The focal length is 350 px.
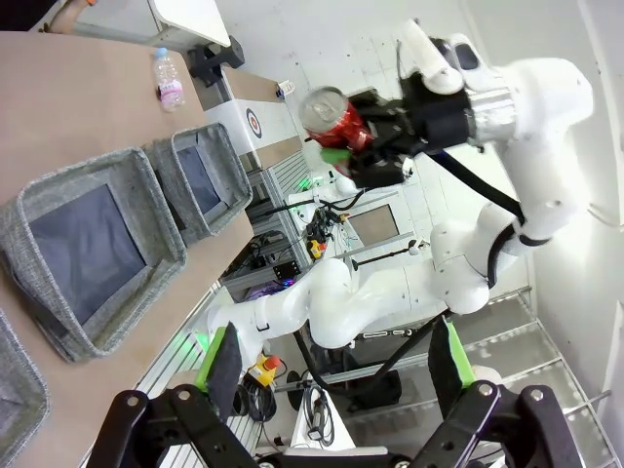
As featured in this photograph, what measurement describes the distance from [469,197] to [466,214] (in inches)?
7.19

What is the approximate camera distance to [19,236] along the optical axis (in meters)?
0.279

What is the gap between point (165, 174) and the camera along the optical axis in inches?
24.52

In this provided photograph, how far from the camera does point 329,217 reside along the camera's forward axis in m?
2.453

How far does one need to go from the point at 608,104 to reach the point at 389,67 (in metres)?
2.204

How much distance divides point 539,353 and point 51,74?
12.861 ft

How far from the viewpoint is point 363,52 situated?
312.3 cm

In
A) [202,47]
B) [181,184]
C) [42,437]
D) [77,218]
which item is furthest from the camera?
[202,47]

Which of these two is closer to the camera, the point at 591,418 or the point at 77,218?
the point at 77,218

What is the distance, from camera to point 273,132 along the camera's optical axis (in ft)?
7.004

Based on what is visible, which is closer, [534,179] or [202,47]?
[534,179]

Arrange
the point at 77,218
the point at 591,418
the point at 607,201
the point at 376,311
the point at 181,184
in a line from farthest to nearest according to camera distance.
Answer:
the point at 591,418 → the point at 607,201 → the point at 376,311 → the point at 181,184 → the point at 77,218

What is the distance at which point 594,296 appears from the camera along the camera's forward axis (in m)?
2.128

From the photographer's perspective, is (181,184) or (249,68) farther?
(249,68)

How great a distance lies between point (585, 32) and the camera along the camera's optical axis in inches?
50.19

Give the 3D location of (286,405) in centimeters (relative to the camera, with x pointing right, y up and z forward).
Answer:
(-12.1, -67.0, 132.1)

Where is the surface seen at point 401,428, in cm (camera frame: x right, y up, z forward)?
(78.5, -174.9, 288.6)

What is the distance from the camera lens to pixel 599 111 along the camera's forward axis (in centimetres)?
148.2

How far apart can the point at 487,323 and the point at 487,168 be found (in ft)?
5.701

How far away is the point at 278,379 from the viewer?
1.269 m

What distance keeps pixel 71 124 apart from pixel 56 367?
37.8cm

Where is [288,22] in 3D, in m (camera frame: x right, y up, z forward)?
(-0.282, 2.174, 3.097)

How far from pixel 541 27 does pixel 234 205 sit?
2323 mm
